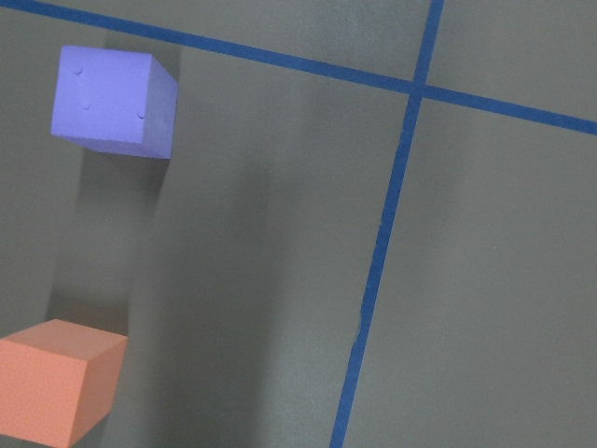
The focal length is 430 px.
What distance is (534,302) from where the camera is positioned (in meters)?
0.335

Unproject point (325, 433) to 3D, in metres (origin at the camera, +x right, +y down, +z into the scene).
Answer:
(0.021, 0.165, 0.336)

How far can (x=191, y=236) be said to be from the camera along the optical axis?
1.109ft

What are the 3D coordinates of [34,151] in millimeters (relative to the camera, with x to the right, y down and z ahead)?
(-210, -56, 340)

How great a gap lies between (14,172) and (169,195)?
12.5 cm

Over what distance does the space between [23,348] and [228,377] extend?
0.142 meters

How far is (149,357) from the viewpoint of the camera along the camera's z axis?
33.8 cm

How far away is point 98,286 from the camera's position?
0.339 m

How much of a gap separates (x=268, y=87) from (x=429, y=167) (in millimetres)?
141

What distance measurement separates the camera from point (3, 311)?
0.340m

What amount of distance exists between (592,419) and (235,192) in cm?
33.0

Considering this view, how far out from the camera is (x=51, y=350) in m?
0.278

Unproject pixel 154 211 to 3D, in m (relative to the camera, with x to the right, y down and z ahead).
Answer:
(-0.114, -0.009, 0.339)

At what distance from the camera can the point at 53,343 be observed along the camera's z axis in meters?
0.290

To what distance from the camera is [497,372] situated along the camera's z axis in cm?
33.4

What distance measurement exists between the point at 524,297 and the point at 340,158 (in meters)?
0.179

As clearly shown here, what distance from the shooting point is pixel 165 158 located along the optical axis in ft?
1.093
